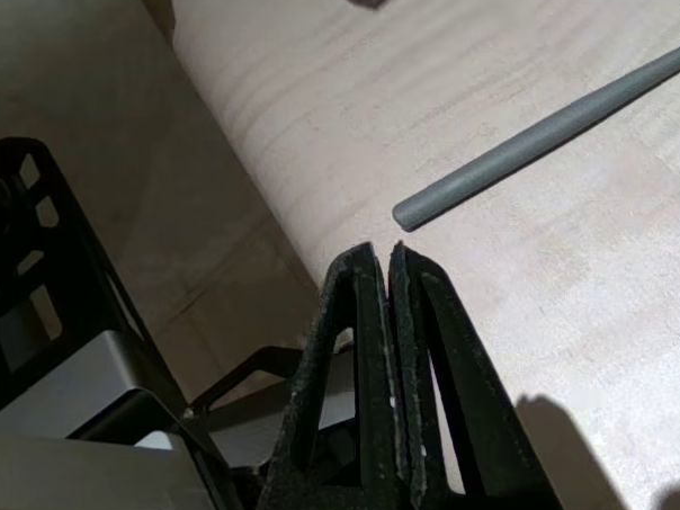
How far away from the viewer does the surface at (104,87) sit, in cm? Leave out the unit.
140.4
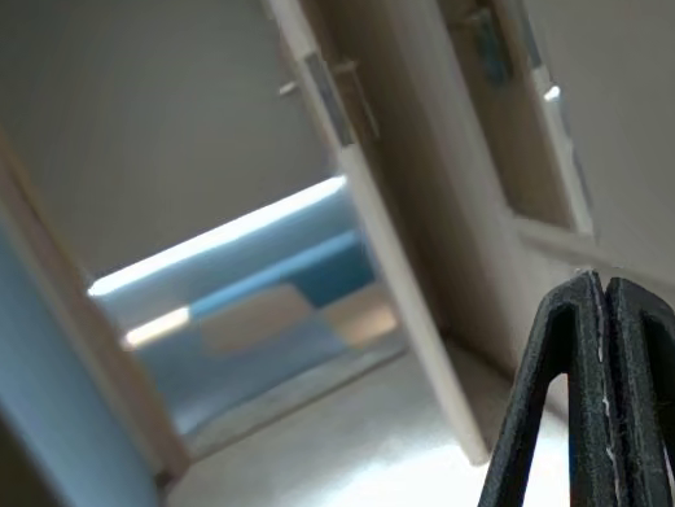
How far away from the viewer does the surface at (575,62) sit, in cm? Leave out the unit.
128.6
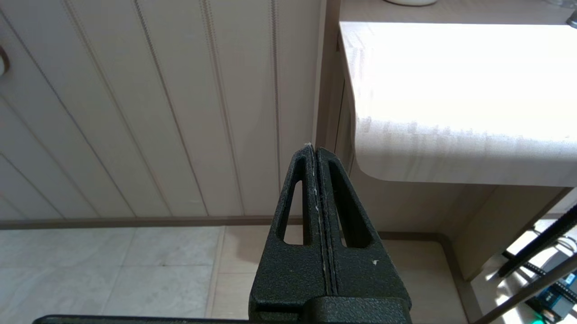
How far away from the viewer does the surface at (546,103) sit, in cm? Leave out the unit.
25.1
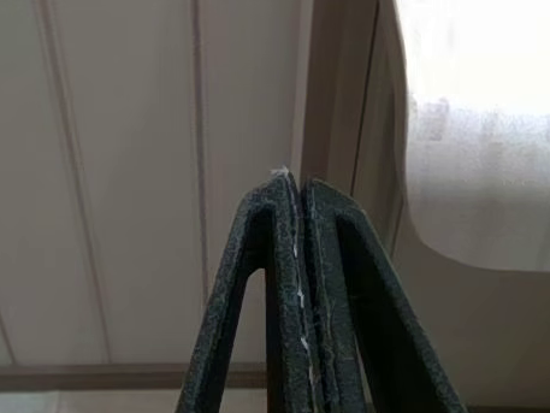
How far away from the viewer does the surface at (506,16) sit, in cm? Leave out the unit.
27.4
